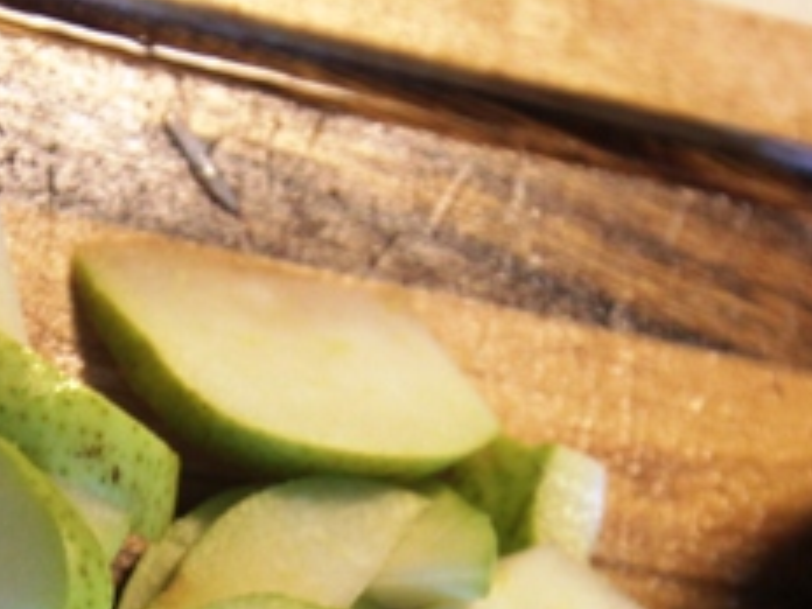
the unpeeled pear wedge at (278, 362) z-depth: 13 inches.
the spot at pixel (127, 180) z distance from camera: 13 inches.
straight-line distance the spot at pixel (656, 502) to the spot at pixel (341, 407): 2 inches.
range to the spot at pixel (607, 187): 14 inches.
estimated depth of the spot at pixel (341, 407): 13 inches.
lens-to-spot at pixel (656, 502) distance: 14 inches.
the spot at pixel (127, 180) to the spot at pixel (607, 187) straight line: 3 inches.
